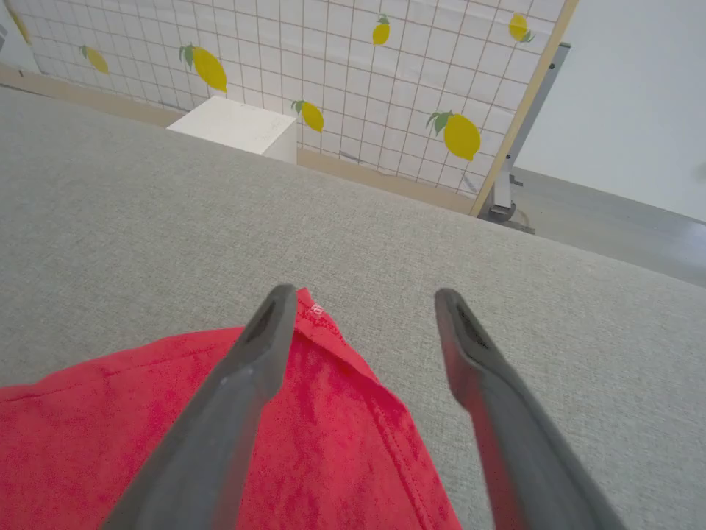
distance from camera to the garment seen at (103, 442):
16.1 centimetres.
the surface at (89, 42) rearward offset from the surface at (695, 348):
61.1 centimetres.
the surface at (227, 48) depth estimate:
77.7 centimetres.
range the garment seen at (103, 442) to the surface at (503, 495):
17.6 centimetres.
